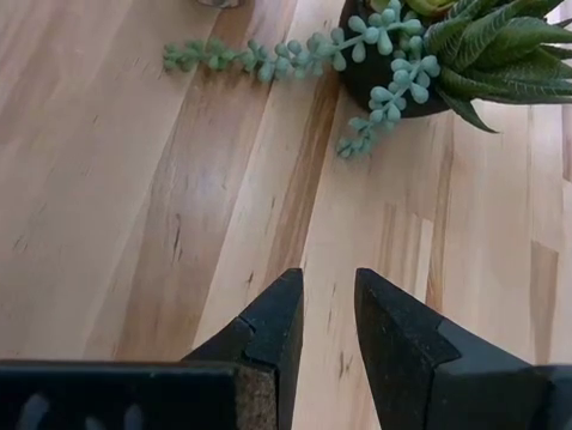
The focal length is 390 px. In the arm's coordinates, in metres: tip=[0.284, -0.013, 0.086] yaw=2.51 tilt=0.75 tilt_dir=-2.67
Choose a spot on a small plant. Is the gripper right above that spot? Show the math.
Small plant: at (482, 55)
Where the gripper would land: (244, 311)
Gap right in the picture: about 0.092 m
Gap up in the picture: about 0.118 m
Picture right, in the arm's axes = (cos(yaw), sin(yaw)) = (cos(2.51), sin(2.51)) = (-0.807, 0.590)
Picture up, in the arm's axes = (-sin(yaw), cos(yaw)) = (-0.590, -0.807)
Move = gap right * picture right + gap up * picture up = 0.092 * (-0.807, 0.590) + 0.118 * (-0.590, -0.807) = (-0.144, -0.041) m
Target = tip + move = (0.284, -0.013) + (-0.144, -0.041) = (0.140, -0.054) m
Length of the move = sqrt((-0.144)^2 + (-0.041)^2) = 0.150 m
Lined up (within 0.02 m)? 0.150 >= 0.02, so no
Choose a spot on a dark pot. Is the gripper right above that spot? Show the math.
Dark pot: at (365, 76)
Where the gripper would land: (244, 311)
Gap right in the picture: about 0.056 m
Gap up in the picture: about 0.130 m
Picture right, in the arm's axes = (cos(yaw), sin(yaw)) = (cos(2.51), sin(2.51)) = (-0.807, 0.590)
Picture up, in the arm's axes = (-sin(yaw), cos(yaw)) = (-0.590, -0.807)
Move = gap right * picture right + gap up * picture up = 0.056 * (-0.807, 0.590) + 0.130 * (-0.590, -0.807) = (-0.122, -0.072) m
Target = tip + move = (0.284, -0.013) + (-0.122, -0.072) = (0.162, -0.085) m
Length of the move = sqrt((-0.122)^2 + (-0.072)^2) = 0.142 m
Lined up (within 0.02 m)? 0.142 >= 0.02, so no
